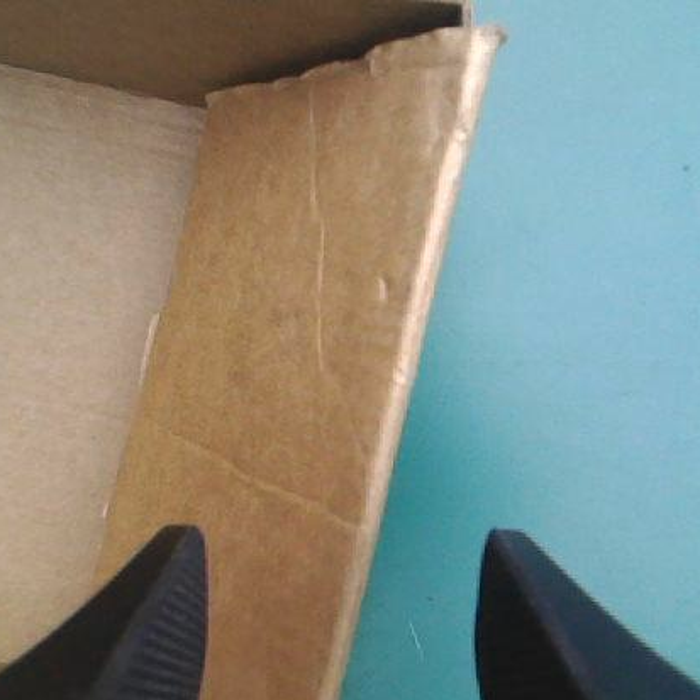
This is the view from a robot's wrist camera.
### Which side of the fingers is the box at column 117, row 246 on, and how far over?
6.6 cm left, approximately.

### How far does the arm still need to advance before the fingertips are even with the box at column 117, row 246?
14.4 cm more.

